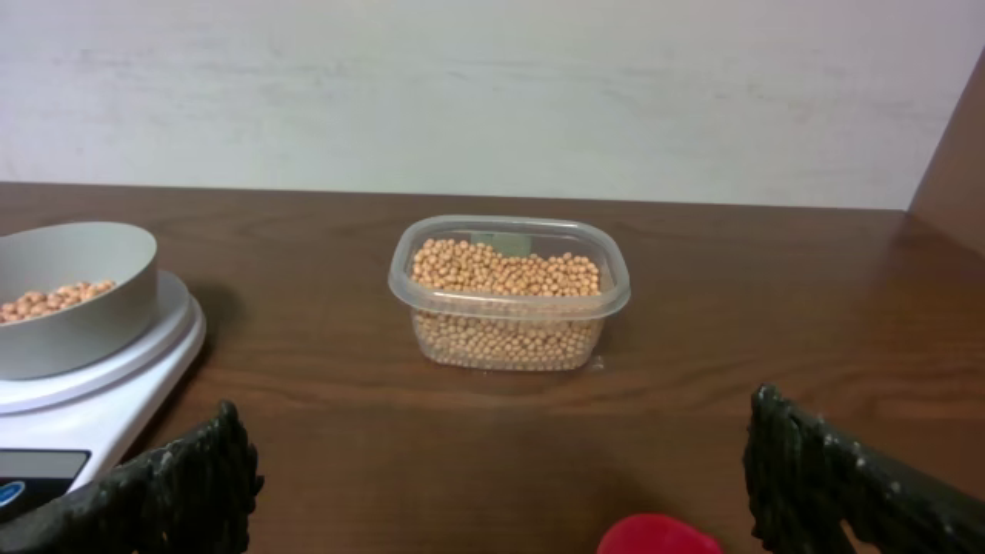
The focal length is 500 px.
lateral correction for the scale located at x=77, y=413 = left
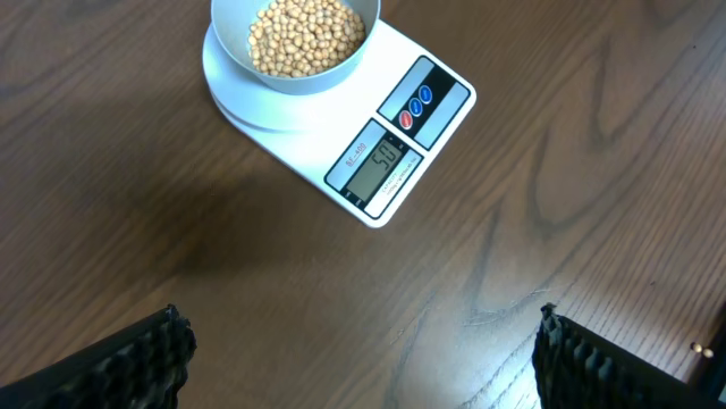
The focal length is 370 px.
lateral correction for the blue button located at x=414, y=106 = right
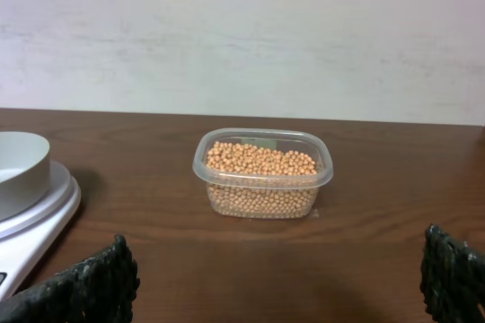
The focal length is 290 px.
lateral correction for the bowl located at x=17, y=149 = left
